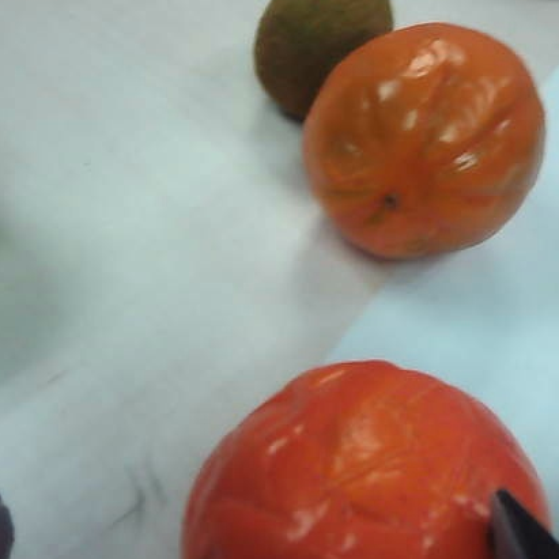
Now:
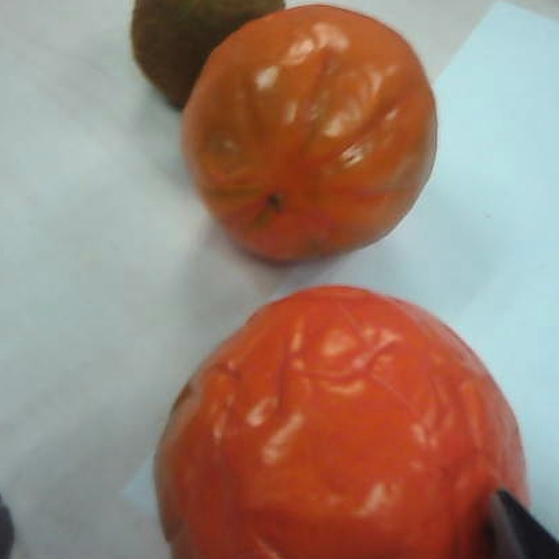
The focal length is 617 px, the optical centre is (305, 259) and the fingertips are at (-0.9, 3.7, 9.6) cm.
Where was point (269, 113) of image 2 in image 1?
[390, 121]
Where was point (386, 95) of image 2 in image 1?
[500, 106]
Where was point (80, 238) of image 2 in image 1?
[205, 233]
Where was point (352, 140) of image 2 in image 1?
[466, 147]
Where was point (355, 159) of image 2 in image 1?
[468, 164]
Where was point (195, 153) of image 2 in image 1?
[317, 156]
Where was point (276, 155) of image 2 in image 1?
[394, 159]
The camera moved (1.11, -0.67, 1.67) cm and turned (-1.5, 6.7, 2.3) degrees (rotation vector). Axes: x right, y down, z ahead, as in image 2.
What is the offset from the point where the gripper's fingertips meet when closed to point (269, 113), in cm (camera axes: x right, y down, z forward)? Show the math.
In image 1: (390, 121)
Lens distortion: small
Without the rotation = (390, 121) rotated by (1.5, -6.7, -2.3) degrees = (312, 103)
Disparity in x = 312 - 269 = 43 px
Pixels from centre = 312 - 305 = 7 px
Depth = (focal length * move right - pixels from centre * move ahead) / disparity = (617 * 1.11 - 7 * 1.67) / 43 = (684.87 - 11.69) / 43 = 673.18 / 43 = 15.7 cm
Right of the camera = (x - centre x) * depth / focal length = (269 - 305) * 15.7 / 617 = -0.9 cm
Down from the camera = (y - centre y) * depth / focal length = (113 - 259) * 15.7 / 617 = -3.7 cm
From the fingertips = (right, down, depth) - fingertips = (-0.9, -3.7, 15.7) - (-0.9, 3.7, 9.6) = (0.0, -7.4, 6.1) cm
Would closing now pinch that exact spot? no
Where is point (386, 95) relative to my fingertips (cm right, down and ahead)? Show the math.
In image 1: (500, 106)
Lens distortion: small
Without the rotation = (500, 106) rotated by (1.5, -6.7, -2.3) degrees = (418, 87)
Disparity in x = 418 - 386 = 32 px
Pixels from centre = 418 - 305 = 113 px
Depth = (focal length * move right - pixels from centre * move ahead) / disparity = (617 * 1.11 - 113 * 1.67) / 32 = (684.87 - 188.71) / 32 = 496.16 / 32 = 15.5 cm
Right of the camera = (x - centre x) * depth / focal length = (386 - 305) * 15.5 / 617 = 2.0 cm
Down from the camera = (y - centre y) * depth / focal length = (95 - 259) * 15.5 / 617 = -4.1 cm
From the fingertips = (right, down, depth) - fingertips = (2.0, -4.1, 15.5) - (-0.9, 3.7, 9.6) = (2.9, -7.8, 5.9) cm
Would closing now pinch that exact spot? no
